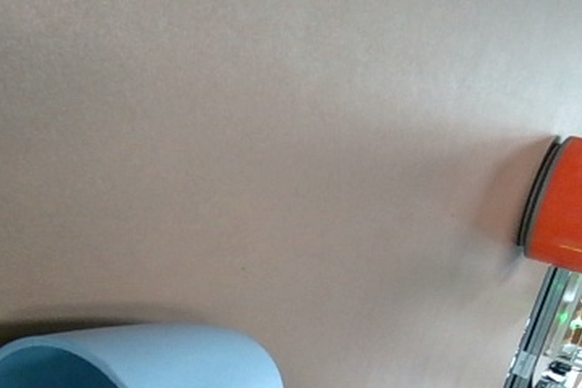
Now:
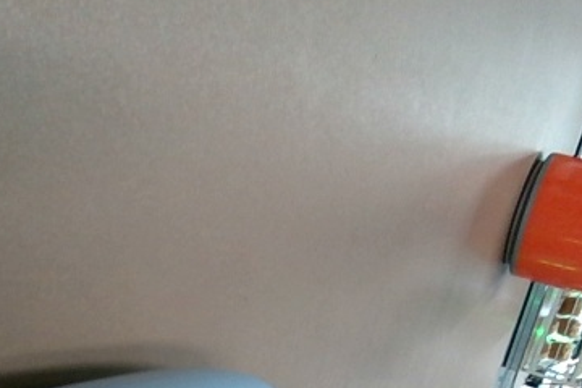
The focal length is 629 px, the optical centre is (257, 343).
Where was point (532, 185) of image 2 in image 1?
[548, 168]
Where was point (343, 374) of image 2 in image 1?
[343, 344]
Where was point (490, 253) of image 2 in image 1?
[503, 235]
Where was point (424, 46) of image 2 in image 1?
[421, 35]
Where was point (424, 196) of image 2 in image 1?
[426, 178]
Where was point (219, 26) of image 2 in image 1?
[214, 25]
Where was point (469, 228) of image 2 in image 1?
[477, 210]
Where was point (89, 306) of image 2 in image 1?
[99, 268]
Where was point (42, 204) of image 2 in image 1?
[58, 180]
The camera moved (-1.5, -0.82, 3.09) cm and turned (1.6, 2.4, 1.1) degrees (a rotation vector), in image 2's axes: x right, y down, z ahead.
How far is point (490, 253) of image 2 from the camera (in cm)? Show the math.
In image 1: (503, 235)
Lens distortion: small
With the camera's turn undone = (503, 235) rotated by (-1.6, -2.4, -1.1) degrees = (470, 250)
Disparity in x = 470 - 490 = -20 px
Pixels from centre = 470 - 257 = 213 px
Depth = (focal length × move right - pixels from centre × move ahead) / disparity = (629 × (-1.5) - 213 × 3.09) / (-20) = (-943.5 - 658.17) / (-20) = -1601.67 / (-20) = 80.1 cm
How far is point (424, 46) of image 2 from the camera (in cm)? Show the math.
In image 1: (421, 35)
Lens distortion: small
With the camera's turn undone = (421, 35) rotated by (-1.6, -2.4, -1.1) degrees = (386, 57)
Disparity in x = 386 - 424 = -38 px
Pixels from centre = 386 - 257 = 129 px
Depth = (focal length × move right - pixels from centre × move ahead) / disparity = (629 × (-1.5) - 129 × 3.09) / (-38) = (-943.5 - 398.61) / (-38) = -1342.11 / (-38) = 35.3 cm
